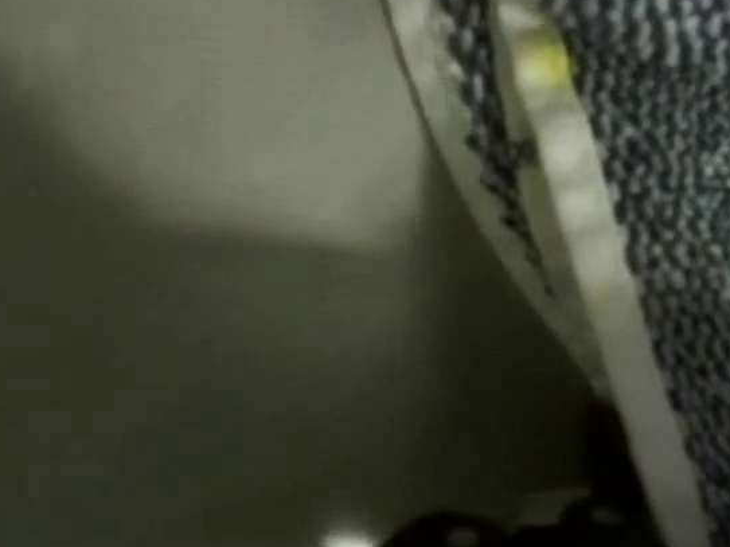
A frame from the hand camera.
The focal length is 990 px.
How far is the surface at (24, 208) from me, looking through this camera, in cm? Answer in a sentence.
The z-distance from the camera to the surface at (24, 208) is 13.3 centimetres.
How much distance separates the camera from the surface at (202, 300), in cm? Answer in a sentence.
The camera is separated from the surface at (202, 300) by 14.1 centimetres.
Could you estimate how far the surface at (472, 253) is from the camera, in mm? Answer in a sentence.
Seen from the camera, the surface at (472, 253) lies at a depth of 154 millimetres.
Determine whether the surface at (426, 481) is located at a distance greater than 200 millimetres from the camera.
No.
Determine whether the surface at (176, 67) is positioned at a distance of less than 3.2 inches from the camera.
No.
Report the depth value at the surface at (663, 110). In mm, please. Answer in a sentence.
The camera sees the surface at (663, 110) at a depth of 130 millimetres.
